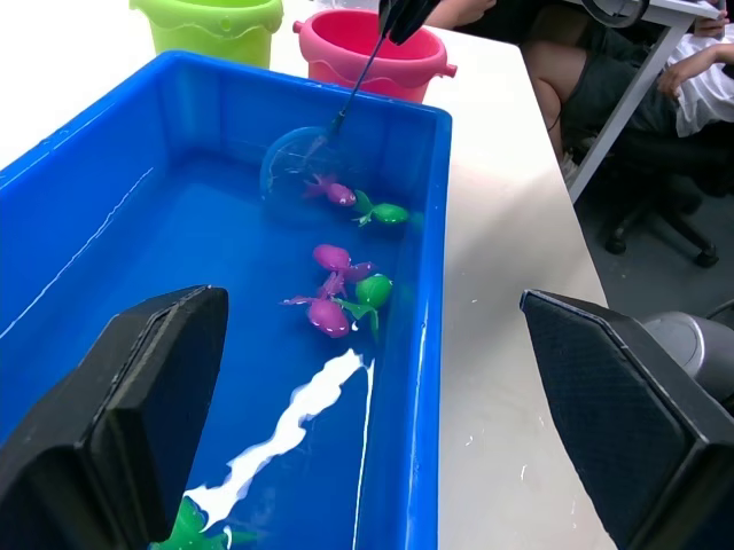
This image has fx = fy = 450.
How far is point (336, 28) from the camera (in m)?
0.372
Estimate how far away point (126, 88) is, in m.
0.247
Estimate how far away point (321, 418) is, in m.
0.204
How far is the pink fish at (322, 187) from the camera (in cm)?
32.8
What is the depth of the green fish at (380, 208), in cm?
30.9
